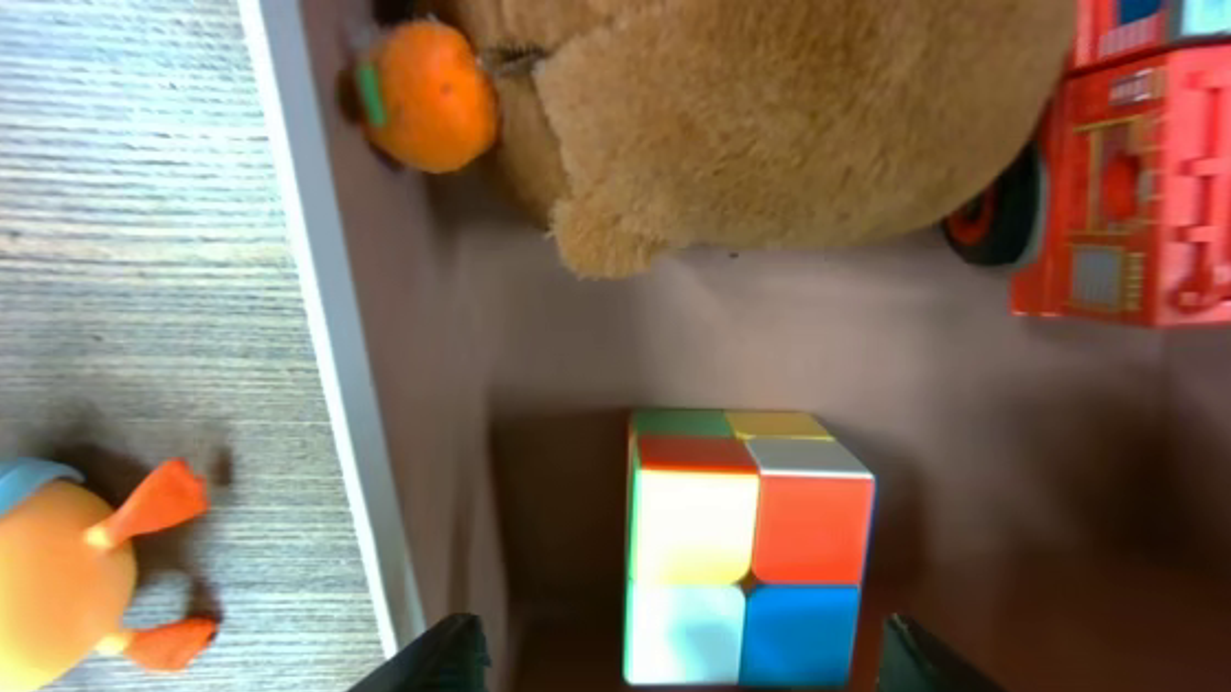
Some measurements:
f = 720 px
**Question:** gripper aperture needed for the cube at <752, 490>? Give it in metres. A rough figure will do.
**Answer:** 0.05 meters

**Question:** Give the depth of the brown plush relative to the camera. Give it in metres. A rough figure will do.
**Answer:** 0.10 meters

